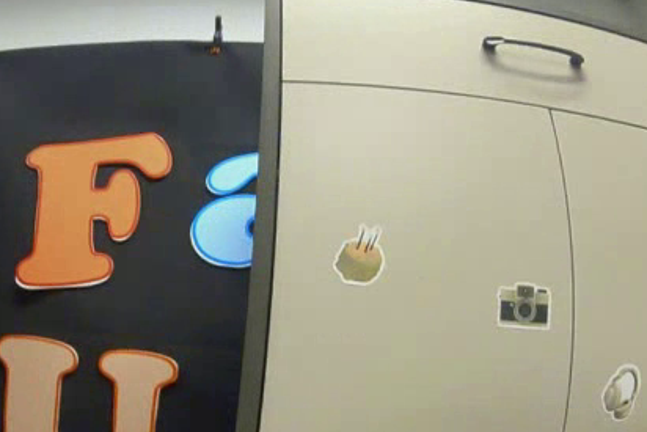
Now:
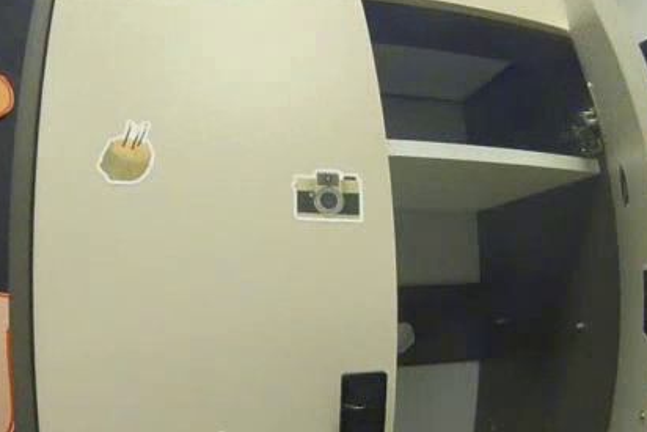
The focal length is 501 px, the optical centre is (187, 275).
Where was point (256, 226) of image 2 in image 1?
[465, 330]
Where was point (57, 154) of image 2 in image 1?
[294, 249]
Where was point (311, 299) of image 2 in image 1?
[503, 393]
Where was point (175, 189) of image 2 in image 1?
[400, 292]
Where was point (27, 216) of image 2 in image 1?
[264, 304]
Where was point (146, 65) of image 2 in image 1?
[377, 168]
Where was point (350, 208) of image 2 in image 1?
[541, 317]
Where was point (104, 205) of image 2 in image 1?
[338, 302]
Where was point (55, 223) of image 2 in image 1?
[292, 313]
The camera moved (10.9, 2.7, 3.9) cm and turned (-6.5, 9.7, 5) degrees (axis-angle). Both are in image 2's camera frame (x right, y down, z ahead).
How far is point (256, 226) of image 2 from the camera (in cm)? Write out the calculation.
Same point in image 1: (465, 330)
Lens distortion: too large to triangulate
Depth ≈ 33.4 cm
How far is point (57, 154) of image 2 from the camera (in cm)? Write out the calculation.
Same point in image 1: (294, 249)
Lens distortion: too large to triangulate
Depth ≈ 34.6 cm
